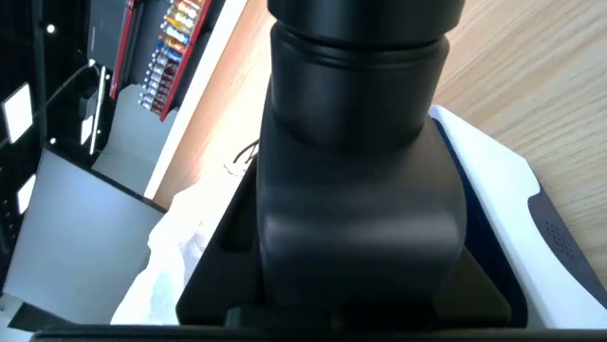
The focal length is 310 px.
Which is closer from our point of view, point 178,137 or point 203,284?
point 203,284

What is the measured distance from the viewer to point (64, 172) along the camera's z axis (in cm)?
64.2

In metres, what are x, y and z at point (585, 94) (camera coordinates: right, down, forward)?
(0.158, -0.042, 0.171)

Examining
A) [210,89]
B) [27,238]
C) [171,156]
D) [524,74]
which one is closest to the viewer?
[524,74]

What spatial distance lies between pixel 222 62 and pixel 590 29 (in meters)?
0.35

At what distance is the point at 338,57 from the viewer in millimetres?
52

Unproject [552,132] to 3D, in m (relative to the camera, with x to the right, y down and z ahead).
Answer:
(0.147, -0.022, 0.180)

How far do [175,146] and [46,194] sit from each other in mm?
371

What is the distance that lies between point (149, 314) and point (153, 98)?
6.917 ft

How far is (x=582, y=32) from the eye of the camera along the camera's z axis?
187 mm

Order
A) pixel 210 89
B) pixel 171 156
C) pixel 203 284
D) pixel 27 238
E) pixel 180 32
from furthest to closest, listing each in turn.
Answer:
pixel 180 32
pixel 27 238
pixel 171 156
pixel 210 89
pixel 203 284

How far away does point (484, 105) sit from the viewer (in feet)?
0.74

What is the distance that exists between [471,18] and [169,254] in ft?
1.42

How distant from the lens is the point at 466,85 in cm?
25.1

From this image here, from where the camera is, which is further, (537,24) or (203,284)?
(537,24)

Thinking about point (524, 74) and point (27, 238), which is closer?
point (524, 74)

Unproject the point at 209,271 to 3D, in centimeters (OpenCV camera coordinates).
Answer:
(-2.2, 2.4, 7.3)

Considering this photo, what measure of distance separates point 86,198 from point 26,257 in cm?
27.3

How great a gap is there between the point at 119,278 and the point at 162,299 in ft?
1.81

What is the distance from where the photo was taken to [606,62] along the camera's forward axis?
169 millimetres

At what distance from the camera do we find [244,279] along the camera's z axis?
72mm

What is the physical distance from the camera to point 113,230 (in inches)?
28.91

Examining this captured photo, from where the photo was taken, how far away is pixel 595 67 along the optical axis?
0.566ft
